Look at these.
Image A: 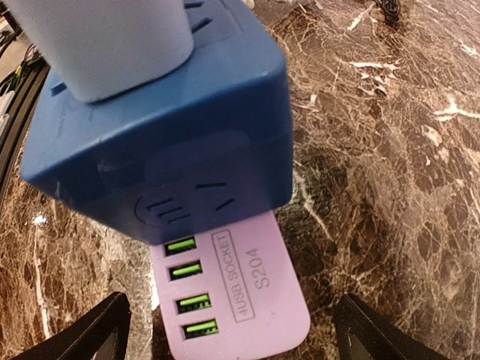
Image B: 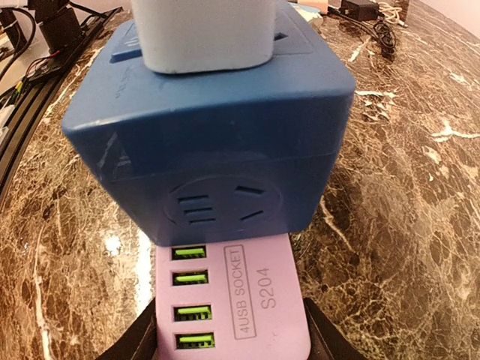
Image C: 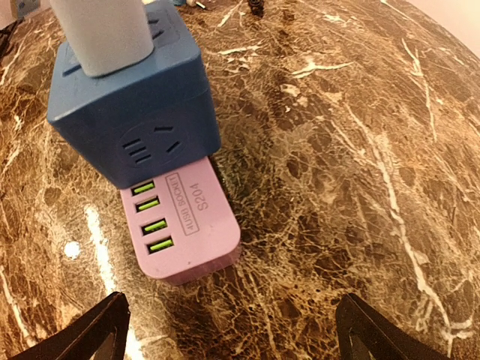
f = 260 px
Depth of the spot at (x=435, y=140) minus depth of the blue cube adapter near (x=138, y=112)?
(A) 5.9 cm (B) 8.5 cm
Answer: (B) 8.5 cm
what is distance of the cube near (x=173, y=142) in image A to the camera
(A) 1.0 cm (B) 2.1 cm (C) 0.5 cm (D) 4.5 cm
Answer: (D) 4.5 cm
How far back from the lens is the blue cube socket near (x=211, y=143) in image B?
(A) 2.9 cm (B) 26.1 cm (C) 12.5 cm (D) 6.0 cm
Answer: (D) 6.0 cm
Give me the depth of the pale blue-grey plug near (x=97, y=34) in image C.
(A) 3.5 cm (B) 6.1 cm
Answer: (B) 6.1 cm
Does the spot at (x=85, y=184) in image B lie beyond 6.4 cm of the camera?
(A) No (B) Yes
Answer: (B) Yes
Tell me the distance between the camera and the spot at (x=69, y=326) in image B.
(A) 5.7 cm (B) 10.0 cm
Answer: (B) 10.0 cm
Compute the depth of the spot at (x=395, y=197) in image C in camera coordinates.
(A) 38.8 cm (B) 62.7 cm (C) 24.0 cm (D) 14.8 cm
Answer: (D) 14.8 cm
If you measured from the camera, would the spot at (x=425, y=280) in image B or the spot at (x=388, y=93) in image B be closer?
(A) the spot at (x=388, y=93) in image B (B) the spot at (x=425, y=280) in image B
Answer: (B) the spot at (x=425, y=280) in image B
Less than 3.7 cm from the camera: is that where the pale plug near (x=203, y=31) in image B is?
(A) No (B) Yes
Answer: (A) No
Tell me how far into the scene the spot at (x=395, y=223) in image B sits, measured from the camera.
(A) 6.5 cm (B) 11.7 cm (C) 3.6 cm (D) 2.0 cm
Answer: (B) 11.7 cm
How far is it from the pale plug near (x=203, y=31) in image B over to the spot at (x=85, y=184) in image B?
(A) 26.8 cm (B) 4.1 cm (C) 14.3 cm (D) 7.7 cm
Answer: (C) 14.3 cm
